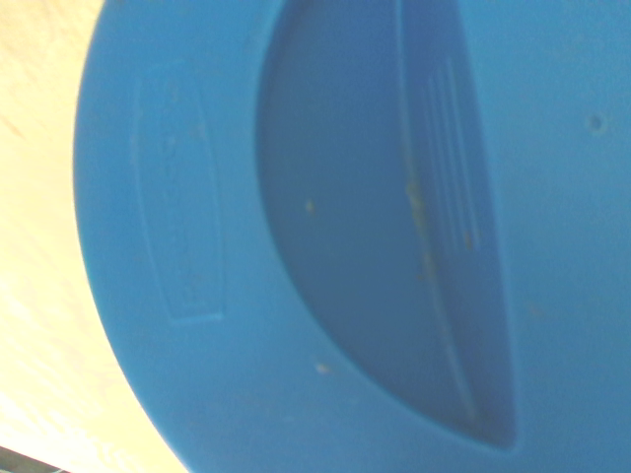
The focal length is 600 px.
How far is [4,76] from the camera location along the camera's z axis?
27.9 centimetres

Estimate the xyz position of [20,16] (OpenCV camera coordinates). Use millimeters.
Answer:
(-130, -94, 263)

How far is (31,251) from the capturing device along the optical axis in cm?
35.9

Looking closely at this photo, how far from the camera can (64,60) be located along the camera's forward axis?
0.282 metres

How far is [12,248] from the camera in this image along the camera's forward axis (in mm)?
353

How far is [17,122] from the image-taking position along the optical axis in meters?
0.298

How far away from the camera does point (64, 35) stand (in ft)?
0.899

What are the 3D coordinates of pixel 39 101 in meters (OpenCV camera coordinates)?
(-0.134, -0.063, 0.293)

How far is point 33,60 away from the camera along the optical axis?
279 millimetres

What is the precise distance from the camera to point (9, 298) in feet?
1.248

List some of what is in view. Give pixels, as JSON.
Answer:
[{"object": "blue lid", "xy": [325, 236]}]
